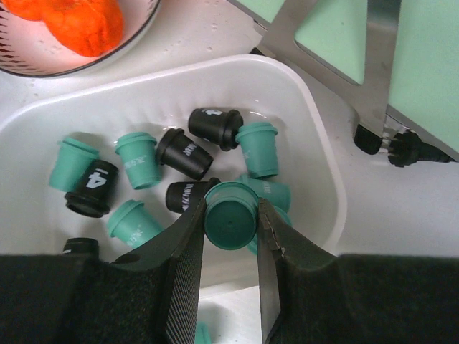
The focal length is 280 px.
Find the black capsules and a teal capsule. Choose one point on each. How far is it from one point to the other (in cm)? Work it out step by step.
Black capsules: at (186, 153), depth ≈ 22.9 cm
Teal capsule: at (230, 221), depth ≈ 12.5 cm
Difference across the image ≈ 5.2 cm
Depth difference = 22.9 − 12.5 = 10.4 cm
Straight-line distance = √(difference across the image² + depth difference²) = √(5.2² + 10.4²) = 11.6 cm
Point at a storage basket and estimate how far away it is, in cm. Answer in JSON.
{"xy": [319, 162], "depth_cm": 19.7}
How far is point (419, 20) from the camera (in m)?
0.173
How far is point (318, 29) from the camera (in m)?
0.213
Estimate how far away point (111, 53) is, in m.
0.253
